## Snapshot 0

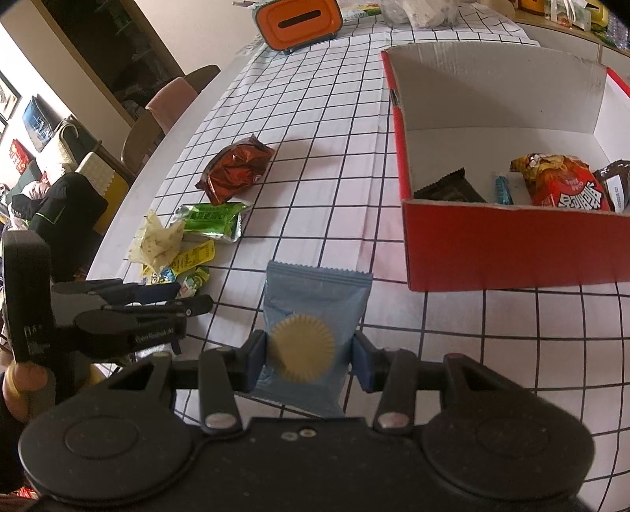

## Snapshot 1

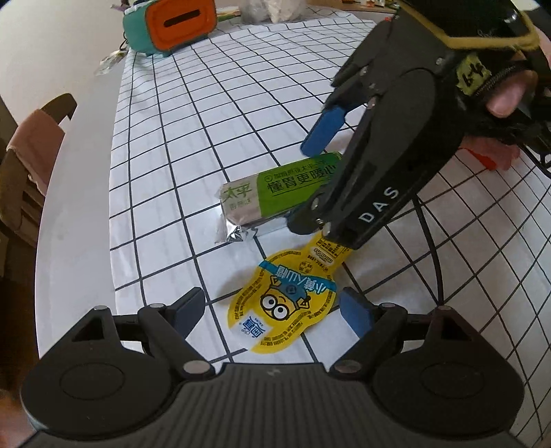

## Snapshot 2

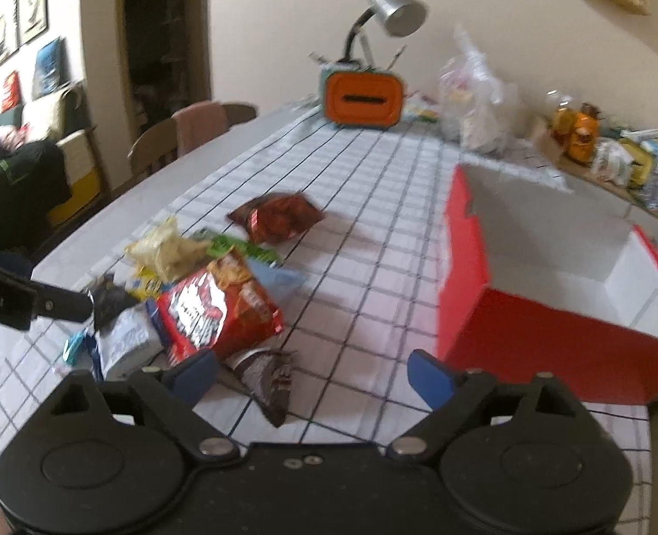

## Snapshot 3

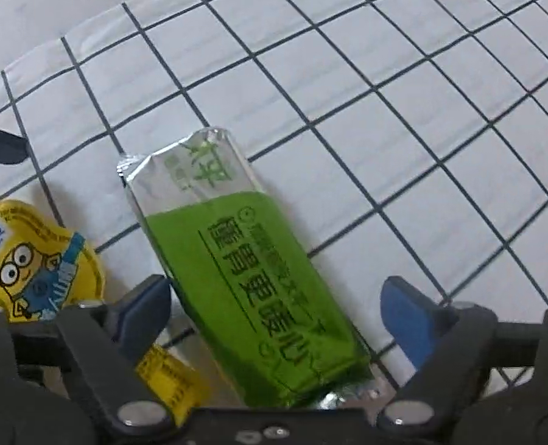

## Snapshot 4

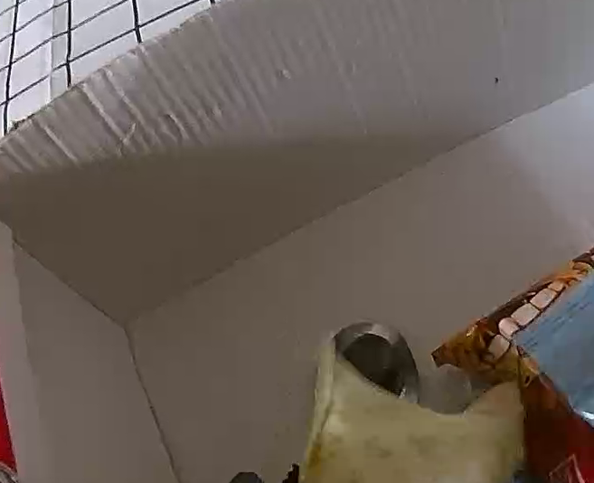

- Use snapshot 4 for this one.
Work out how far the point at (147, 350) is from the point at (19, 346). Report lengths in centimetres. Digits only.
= 9.0
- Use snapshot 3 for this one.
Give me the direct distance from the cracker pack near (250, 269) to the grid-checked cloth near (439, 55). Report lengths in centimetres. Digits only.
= 15.2
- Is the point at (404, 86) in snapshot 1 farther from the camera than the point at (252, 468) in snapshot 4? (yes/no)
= No.
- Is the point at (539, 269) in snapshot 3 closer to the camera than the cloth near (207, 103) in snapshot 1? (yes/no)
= Yes.
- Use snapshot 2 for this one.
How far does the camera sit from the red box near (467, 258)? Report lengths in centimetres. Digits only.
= 23.7
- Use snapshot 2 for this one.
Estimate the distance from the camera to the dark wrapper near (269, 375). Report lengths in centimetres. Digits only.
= 20.9
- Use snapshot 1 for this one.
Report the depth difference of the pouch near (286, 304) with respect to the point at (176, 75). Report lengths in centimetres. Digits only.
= -22.2
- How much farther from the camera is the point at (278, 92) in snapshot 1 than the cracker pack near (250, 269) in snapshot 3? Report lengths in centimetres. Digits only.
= 14.7
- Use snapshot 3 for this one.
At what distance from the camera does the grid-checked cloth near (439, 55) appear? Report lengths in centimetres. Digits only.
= 21.5
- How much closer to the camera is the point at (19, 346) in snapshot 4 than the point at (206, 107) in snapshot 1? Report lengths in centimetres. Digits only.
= 11.5
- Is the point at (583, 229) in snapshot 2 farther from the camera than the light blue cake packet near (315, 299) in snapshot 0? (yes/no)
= Yes.
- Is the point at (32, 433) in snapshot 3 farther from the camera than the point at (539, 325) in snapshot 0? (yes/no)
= No.
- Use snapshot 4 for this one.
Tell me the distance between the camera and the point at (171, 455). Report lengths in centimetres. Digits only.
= 24.4
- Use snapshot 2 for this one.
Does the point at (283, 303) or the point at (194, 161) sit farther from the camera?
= point at (194, 161)
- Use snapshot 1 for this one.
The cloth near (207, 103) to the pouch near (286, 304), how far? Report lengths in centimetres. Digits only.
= 27.3
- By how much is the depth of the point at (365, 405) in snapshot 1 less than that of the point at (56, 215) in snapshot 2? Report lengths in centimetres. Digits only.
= 127.3
